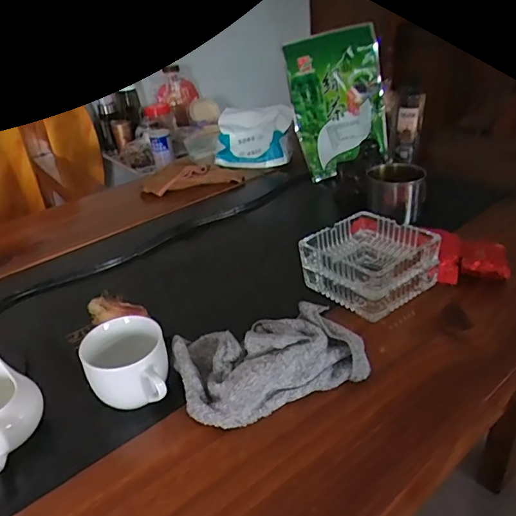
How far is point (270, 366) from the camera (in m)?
0.442
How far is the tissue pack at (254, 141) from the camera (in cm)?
98.5
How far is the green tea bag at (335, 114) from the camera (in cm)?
87.8
